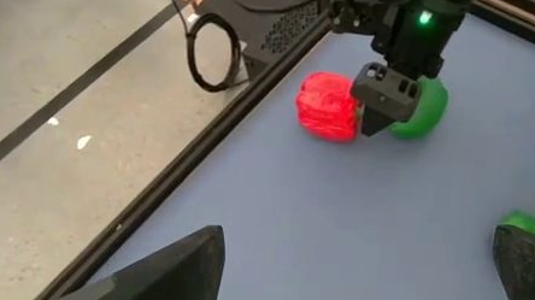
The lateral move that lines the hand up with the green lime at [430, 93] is 4.5 inches to the right.
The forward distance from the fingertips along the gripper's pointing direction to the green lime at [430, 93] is 14.3 inches.
